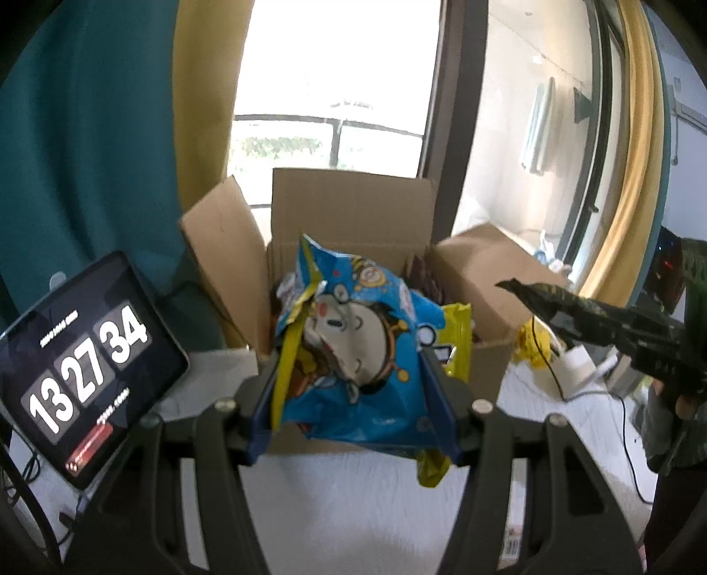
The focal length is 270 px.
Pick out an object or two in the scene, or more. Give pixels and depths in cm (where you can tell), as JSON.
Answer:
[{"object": "open box", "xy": [354, 230], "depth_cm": 41.0}, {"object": "tablet", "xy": [89, 363]}, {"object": "snack bag", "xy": [354, 336], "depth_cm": 10.0}]

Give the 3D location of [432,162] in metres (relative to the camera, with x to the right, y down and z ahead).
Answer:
(0.142, -0.219, 0.428)

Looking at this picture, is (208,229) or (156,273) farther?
(156,273)

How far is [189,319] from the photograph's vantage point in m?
0.32

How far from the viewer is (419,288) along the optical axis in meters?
0.42

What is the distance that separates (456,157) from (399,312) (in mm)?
412

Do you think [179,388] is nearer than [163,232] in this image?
No

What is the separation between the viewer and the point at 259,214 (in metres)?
1.68

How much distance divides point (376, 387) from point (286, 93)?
184.4cm

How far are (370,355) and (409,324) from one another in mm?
23

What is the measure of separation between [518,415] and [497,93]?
7.635ft

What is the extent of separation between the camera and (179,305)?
0.990ft

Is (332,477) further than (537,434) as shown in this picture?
Yes

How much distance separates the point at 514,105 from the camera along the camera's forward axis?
5.006ft

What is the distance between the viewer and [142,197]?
20.2cm

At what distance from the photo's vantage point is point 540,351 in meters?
0.33

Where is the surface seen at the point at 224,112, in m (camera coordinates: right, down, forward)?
(-0.128, -0.175, 0.209)

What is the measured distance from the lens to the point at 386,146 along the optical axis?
6.009 ft
